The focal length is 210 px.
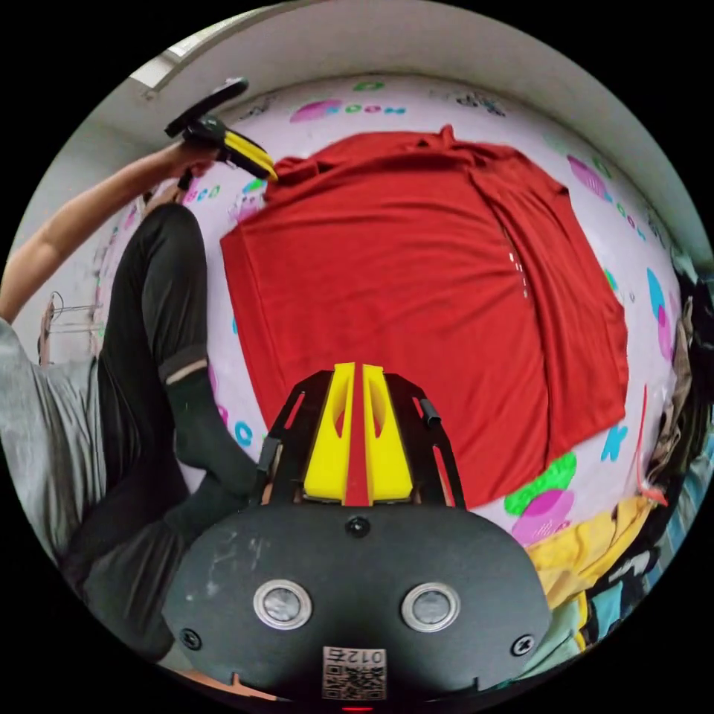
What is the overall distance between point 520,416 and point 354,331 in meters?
0.244

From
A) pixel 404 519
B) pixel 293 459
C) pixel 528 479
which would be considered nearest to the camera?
pixel 404 519

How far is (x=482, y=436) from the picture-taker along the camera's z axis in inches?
8.95

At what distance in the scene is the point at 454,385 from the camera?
23.5 centimetres

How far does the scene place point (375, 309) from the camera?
25.3cm

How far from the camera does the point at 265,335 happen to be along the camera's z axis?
0.281 metres

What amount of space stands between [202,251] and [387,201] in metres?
0.327

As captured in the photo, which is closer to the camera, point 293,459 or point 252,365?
point 293,459

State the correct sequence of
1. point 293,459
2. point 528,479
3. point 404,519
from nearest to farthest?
point 404,519, point 293,459, point 528,479

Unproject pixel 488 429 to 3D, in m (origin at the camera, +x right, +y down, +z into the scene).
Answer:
(0.164, 0.083, 0.226)

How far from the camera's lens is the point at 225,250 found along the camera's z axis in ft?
0.997

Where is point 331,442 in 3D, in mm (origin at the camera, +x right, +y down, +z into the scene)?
(-10, 29, 73)

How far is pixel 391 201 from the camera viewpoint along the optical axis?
0.246 m

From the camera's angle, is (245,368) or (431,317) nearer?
(431,317)

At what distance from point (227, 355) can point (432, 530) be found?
353 mm

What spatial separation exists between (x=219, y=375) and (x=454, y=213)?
44.0 centimetres

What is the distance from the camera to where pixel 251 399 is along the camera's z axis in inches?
11.47

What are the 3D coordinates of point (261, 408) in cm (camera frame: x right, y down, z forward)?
(-14.3, 6.7, 28.5)

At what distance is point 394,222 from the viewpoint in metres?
0.247

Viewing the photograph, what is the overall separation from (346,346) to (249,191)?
386 millimetres

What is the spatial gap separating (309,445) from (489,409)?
240 millimetres

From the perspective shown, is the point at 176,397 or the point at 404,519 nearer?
the point at 404,519

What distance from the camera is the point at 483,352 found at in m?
0.228
